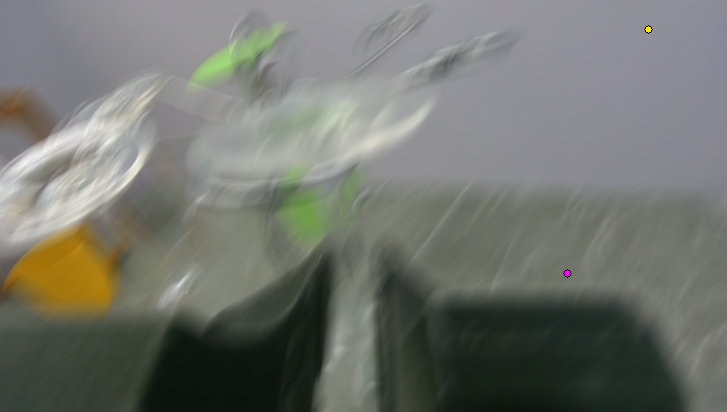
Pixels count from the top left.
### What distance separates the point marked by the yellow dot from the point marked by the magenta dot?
The actual distance between the point marked by the yellow dot and the point marked by the magenta dot is close to 29.0 cm.

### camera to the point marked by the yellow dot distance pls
Looking through the camera, the point marked by the yellow dot is about 40.7 cm away.

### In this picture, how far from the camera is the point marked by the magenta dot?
Measured from the camera, the point marked by the magenta dot is 45.5 cm away.

